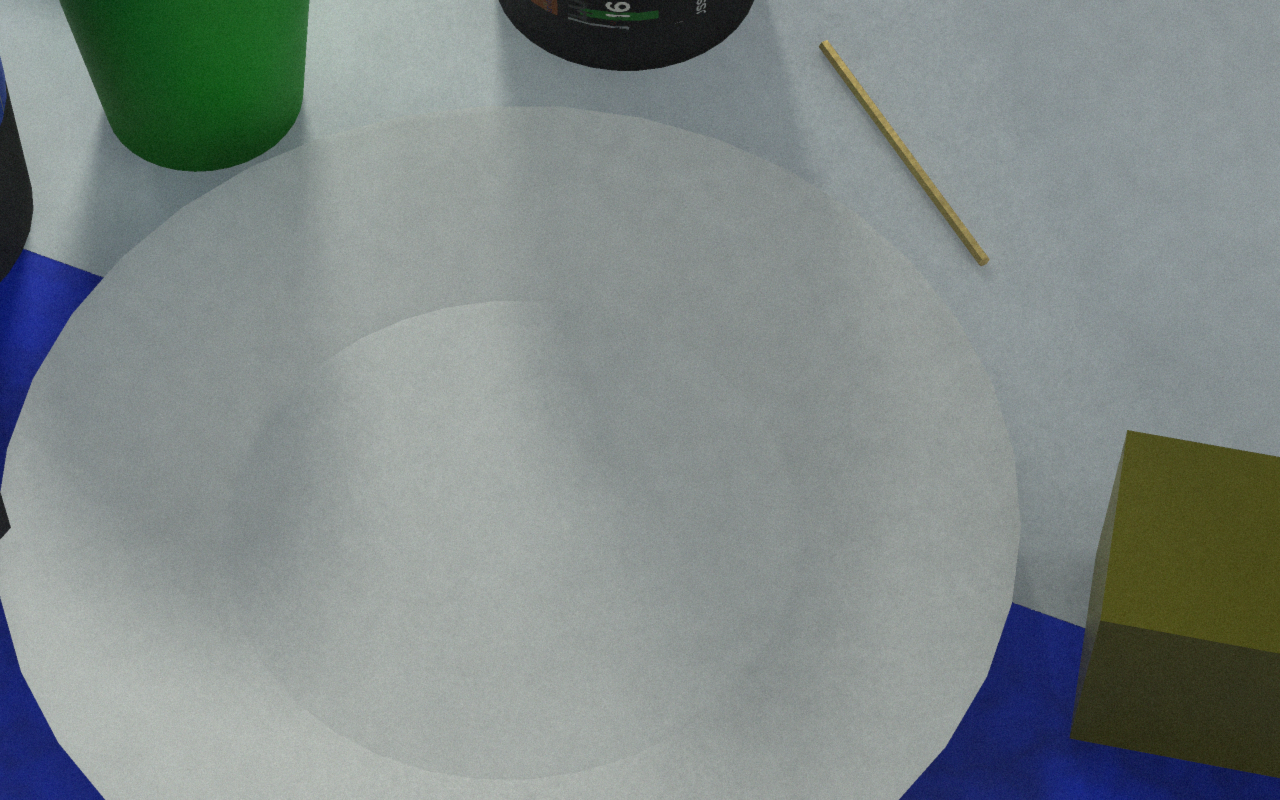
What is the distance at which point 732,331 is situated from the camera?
673 mm

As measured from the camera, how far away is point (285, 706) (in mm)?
616

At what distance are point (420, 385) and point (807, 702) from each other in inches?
4.75

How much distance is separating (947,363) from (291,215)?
0.511 ft

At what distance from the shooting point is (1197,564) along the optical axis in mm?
589

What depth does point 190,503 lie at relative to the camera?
644mm

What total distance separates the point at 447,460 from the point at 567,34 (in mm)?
127

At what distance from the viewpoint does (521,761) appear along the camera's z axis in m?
0.61

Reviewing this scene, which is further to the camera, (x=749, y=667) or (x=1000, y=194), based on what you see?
(x=1000, y=194)

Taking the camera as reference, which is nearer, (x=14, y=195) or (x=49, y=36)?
(x=14, y=195)

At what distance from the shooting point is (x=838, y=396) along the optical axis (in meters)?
0.66

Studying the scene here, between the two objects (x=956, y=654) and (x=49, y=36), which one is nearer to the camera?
(x=956, y=654)

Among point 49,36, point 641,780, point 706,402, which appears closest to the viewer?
point 641,780

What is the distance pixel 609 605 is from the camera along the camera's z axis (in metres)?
0.63

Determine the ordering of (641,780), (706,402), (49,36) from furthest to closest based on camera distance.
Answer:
(49,36) → (706,402) → (641,780)

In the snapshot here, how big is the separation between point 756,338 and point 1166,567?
0.12 m

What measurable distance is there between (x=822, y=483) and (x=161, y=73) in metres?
0.18

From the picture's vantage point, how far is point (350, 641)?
627 millimetres

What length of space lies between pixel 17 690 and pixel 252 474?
71 millimetres

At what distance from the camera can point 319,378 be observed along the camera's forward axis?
668mm

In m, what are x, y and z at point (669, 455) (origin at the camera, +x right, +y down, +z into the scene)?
(0.007, 0.012, 0.656)

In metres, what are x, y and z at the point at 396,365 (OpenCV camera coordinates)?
(-0.056, -0.008, 0.670)

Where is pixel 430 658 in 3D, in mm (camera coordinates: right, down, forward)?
(-45, 55, 625)
